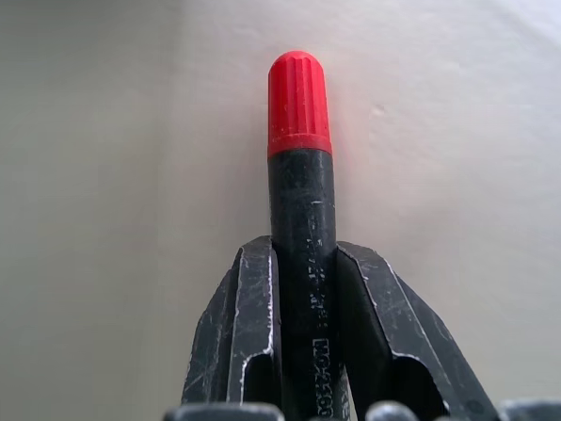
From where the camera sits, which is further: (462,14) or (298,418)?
(462,14)

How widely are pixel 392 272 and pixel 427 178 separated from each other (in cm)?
4.8

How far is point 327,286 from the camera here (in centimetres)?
8.4

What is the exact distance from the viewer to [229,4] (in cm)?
12.2

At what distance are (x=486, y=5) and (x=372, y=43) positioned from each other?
0.041 metres

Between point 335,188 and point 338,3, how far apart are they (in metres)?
0.063

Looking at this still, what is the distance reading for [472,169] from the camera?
11.3 cm

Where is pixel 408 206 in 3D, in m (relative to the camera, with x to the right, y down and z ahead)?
(0.038, -0.001, 0.110)

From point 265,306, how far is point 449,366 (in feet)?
0.101

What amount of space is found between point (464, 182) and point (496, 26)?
0.180 feet

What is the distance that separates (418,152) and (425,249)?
2.9 cm

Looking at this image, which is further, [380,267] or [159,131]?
[159,131]

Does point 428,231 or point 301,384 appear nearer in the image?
point 301,384

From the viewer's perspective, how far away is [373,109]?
0.379 ft

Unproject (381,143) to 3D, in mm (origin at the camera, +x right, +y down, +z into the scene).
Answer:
(31, -20, 113)

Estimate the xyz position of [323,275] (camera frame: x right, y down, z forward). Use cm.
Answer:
(1.0, 1.5, 8.4)

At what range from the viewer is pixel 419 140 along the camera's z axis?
11.4cm

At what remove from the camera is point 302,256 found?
0.085 m

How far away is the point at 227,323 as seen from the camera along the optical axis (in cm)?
6.3

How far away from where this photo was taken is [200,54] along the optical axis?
0.392ft

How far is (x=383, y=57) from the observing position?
0.119 metres
